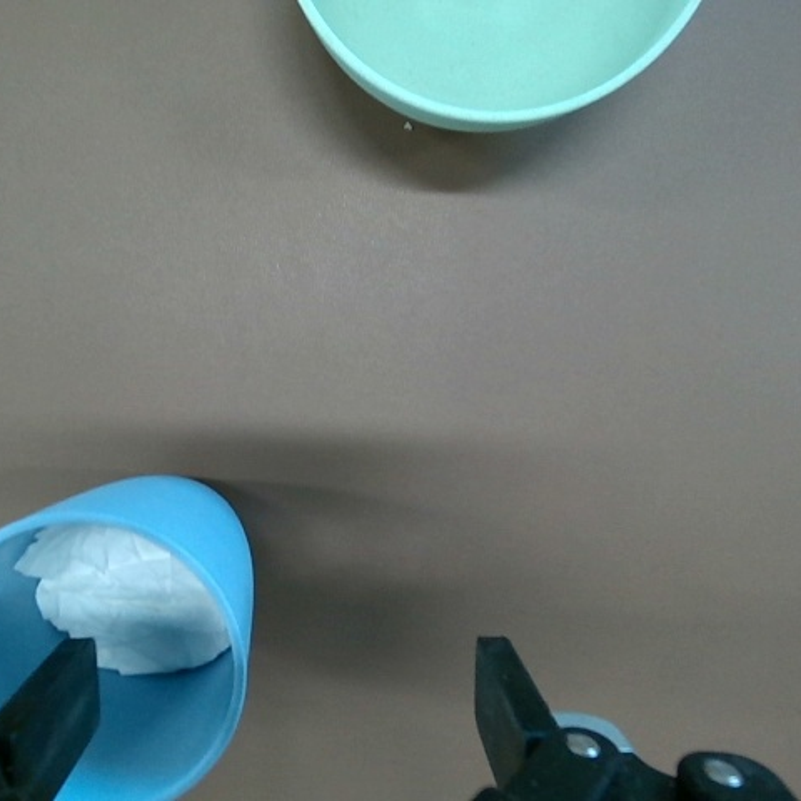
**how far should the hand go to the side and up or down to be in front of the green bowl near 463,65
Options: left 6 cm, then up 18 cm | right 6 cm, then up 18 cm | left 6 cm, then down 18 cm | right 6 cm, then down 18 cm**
right 6 cm, then up 18 cm

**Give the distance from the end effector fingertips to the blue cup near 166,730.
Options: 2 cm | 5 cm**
5 cm

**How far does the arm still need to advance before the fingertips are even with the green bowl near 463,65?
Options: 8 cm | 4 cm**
8 cm

